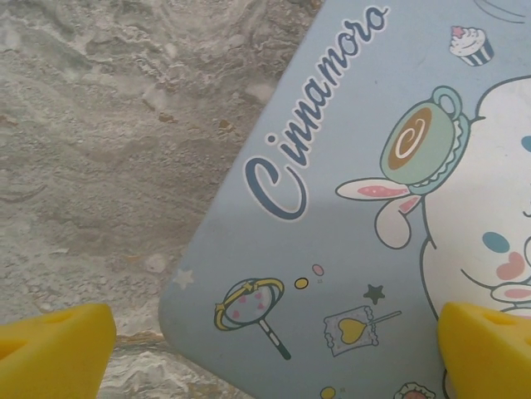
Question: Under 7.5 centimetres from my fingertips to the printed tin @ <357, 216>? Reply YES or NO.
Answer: YES

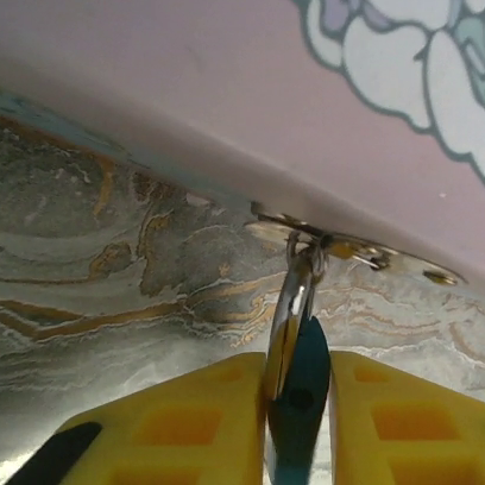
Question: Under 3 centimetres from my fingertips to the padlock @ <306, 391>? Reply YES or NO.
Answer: YES

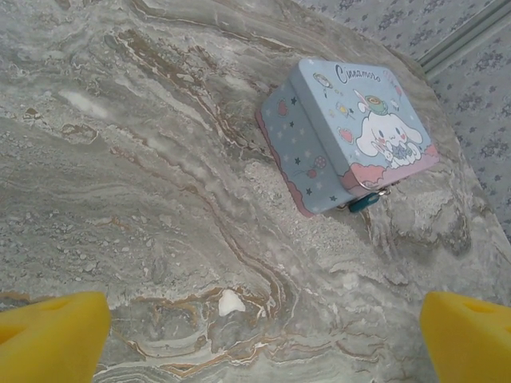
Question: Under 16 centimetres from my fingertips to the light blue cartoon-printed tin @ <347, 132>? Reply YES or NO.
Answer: NO

